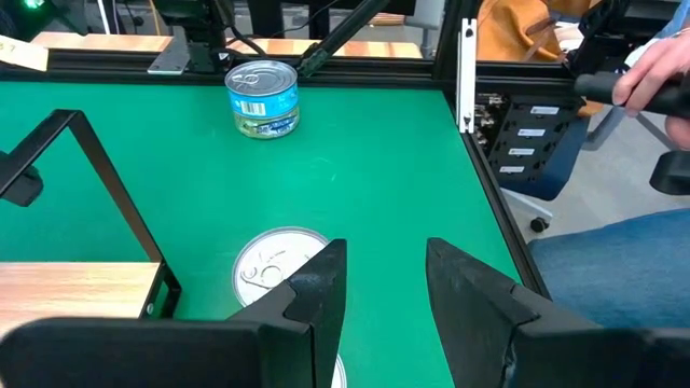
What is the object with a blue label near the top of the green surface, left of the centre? A tin can
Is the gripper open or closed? The gripper is open, with a clear gap between its two fingers.
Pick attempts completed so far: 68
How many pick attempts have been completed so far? So far, 68 pick attempts have been completed.
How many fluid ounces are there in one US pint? There are 16 US fluid ounces in one US pint.
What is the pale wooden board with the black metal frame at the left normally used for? It looks like a small shelf or stand, normally used for holding things.
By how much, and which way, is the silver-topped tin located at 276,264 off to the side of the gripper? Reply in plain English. Seen from the wrist camera, the silver-topped tin located at 276,264 is offset from the fingertips by 7 centimeters to the left.
